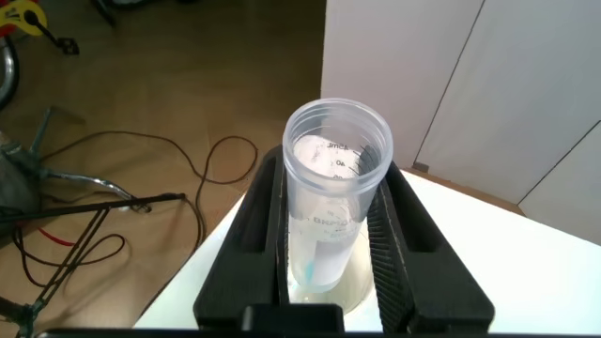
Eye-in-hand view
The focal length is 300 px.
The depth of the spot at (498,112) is 0.92 m.
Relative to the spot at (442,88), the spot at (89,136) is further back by 0.54 m.
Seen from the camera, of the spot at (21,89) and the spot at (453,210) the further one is the spot at (21,89).
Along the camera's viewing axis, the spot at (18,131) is 1.52 m out.
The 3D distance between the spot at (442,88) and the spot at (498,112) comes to 0.18 m.
